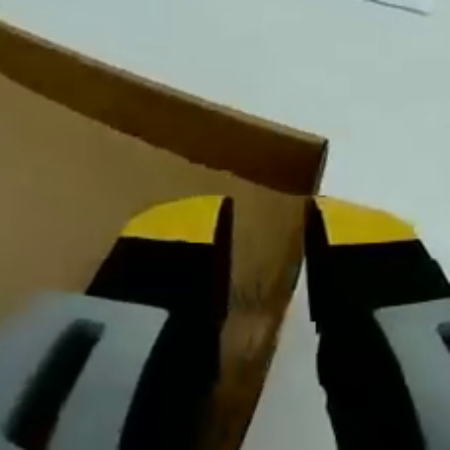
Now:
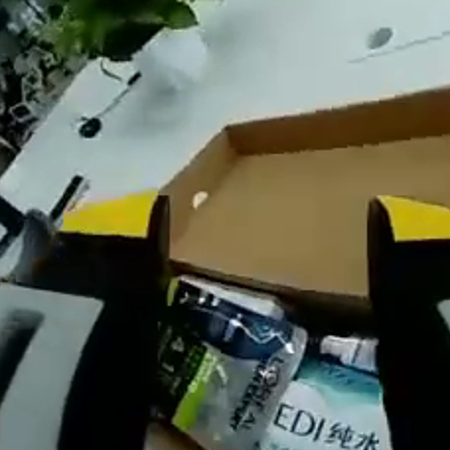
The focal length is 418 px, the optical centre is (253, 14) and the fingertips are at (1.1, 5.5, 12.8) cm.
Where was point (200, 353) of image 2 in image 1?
out of view
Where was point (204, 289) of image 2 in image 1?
out of view
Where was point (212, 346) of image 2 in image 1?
out of view
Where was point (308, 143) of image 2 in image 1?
[3, 63]
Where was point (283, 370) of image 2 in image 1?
out of view
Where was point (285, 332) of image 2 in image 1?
out of view
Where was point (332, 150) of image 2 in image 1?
[28, 90]
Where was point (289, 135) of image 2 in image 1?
out of view
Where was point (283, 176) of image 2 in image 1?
out of view
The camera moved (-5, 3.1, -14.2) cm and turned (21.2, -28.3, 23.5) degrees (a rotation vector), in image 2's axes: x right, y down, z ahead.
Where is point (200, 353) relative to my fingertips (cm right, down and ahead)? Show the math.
In image 1: out of view, so can't triangulate
Depth by eye ≈ 23.4 cm
Right of the camera ≈ -4.0 cm
Down from the camera ≈ 25.5 cm
Offset = (right, down, depth) - fingertips = (-4.0, 25.5, 23.4) - (1.1, 5.5, 12.8) = (-5.1, 20.0, 10.6) cm
Would closing now pinch that exact spot? no
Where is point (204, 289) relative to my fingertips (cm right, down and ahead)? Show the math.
In image 1: out of view, so can't triangulate
Depth by eye ≈ 28.8 cm
Right of the camera ≈ -4.1 cm
Down from the camera ≈ 22.7 cm
Offset = (right, down, depth) - fingertips = (-4.1, 22.7, 28.8) - (1.1, 5.5, 12.8) = (-5.2, 17.2, 16.0) cm
Would closing now pinch that exact spot? no
